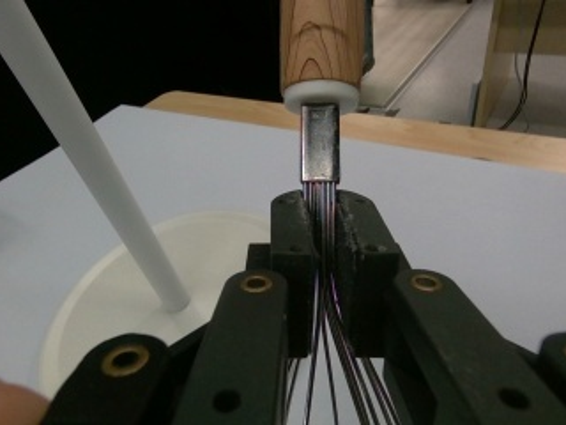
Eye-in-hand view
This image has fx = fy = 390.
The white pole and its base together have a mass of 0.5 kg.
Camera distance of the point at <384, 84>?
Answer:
Looks like 82.3 inches.
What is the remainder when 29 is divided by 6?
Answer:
The remainder is 5
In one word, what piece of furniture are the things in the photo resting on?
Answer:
Table
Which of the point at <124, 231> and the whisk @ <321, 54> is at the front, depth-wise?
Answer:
The whisk @ <321, 54> is in front.
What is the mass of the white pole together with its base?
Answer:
0.5 kg
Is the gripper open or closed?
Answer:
The gripper is closed around the metal wires.
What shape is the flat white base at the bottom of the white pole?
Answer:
Round, like a disc
